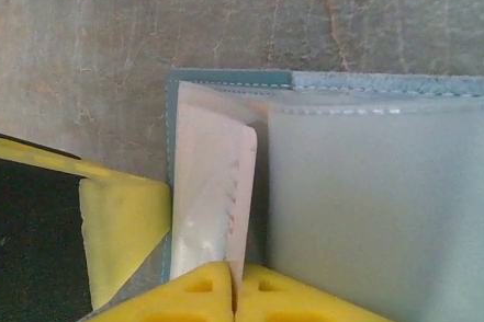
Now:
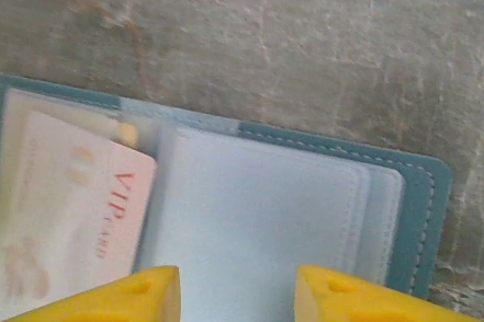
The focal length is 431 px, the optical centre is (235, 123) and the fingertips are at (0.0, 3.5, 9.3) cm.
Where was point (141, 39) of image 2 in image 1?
out of view
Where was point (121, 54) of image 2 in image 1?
[305, 15]
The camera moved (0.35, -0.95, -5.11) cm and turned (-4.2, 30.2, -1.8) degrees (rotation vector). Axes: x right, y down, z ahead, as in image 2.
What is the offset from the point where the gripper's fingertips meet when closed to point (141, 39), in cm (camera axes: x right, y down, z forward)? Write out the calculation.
Same point in image 1: out of view, so can't triangulate
Depth ≈ 14.1 cm
Right of the camera = (x - centre x) · depth / focal length = (141 - 235) · 14.1 / 431 = -3.1 cm
Down from the camera = (y - centre y) · depth / focal length = (39 - 123) · 14.1 / 431 = -2.7 cm
Offset = (right, down, depth) - fingertips = (-3.1, -2.7, 14.1) - (0.0, 3.5, 9.3) = (-3.1, -6.2, 4.8) cm
Between the fingers? no
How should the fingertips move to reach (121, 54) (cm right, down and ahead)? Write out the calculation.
Same point in image 1: (305, 15)
Lens distortion: small
Without the rotation = (305, 15) rotated by (4.2, -30.2, 1.8) degrees = (73, -28)
Disparity in y = -28 - 54 = -82 px
Pixels from centre = -28 - 123 = -151 px
Depth = (focal length · move down - pixels from centre · move ahead) / disparity = (431 · (-0.95) - (-151) · (-5.11)) / (-82) = (-409.45 - 771.61) / (-82) = -1181.06 / (-82) = 14.4 cm
Right of the camera = (x - centre x) · depth / focal length = (121 - 235) · 14.4 / 431 = -3.8 cm
Down from the camera = (y - centre y) · depth / focal length = (54 - 123) · 14.4 / 431 = -2.3 cm
Offset = (right, down, depth) - fingertips = (-3.8, -2.3, 14.4) - (0.0, 3.5, 9.3) = (-3.8, -5.8, 5.1) cm
Between the fingers? no
